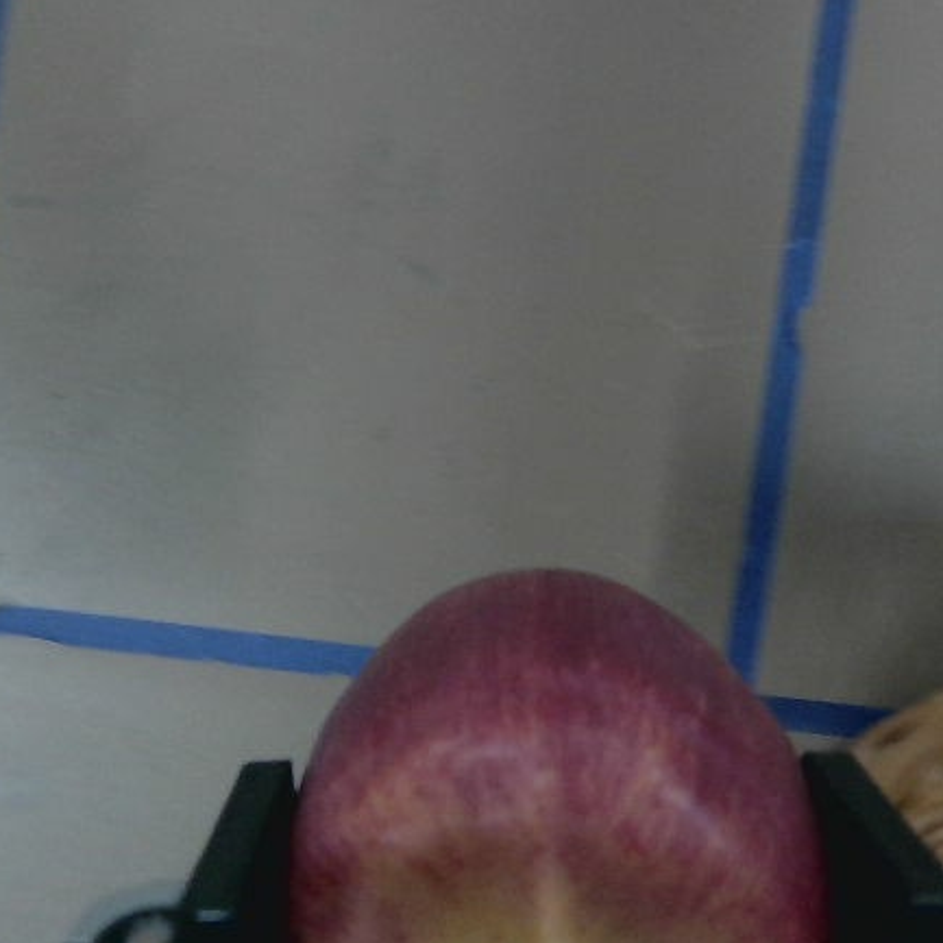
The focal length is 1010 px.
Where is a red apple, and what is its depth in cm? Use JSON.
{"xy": [547, 774], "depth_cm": 12.8}
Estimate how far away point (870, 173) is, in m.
0.294
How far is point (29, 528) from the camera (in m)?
0.287
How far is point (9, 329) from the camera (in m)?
0.285
